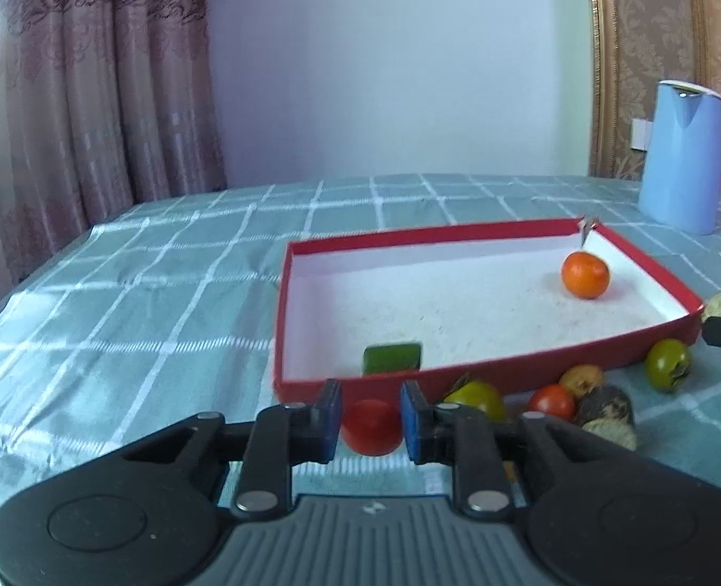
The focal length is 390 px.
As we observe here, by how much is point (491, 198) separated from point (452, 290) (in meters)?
0.287

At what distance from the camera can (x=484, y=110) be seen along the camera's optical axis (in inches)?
41.98

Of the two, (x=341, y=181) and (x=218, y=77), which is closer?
(x=341, y=181)

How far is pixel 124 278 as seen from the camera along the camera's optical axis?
1.289 feet

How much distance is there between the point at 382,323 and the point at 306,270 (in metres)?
0.107

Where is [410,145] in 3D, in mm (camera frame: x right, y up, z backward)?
(154, 466, -1177)

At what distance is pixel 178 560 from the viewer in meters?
0.043

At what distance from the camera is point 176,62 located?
1.025 metres

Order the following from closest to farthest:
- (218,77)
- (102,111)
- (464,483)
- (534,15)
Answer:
(464,483) < (102,111) < (534,15) < (218,77)

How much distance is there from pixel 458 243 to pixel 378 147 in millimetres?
929

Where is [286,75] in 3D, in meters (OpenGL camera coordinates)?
(-0.247, 0.713, -1.141)

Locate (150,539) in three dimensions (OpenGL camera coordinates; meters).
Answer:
(-0.033, -0.038, -0.046)

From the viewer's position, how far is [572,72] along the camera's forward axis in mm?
925

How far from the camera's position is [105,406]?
0.219 metres

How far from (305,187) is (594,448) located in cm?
65.1

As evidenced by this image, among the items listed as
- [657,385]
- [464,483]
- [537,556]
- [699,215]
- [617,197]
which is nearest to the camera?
[537,556]

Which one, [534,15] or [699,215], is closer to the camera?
[699,215]

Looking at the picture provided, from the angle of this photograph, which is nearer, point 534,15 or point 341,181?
point 341,181

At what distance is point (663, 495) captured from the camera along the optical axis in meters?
0.048

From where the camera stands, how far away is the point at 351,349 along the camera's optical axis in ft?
0.877

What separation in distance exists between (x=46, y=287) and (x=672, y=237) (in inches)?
33.56

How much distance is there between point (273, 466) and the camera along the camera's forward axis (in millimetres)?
73

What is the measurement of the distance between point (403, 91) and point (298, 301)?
101.4 centimetres
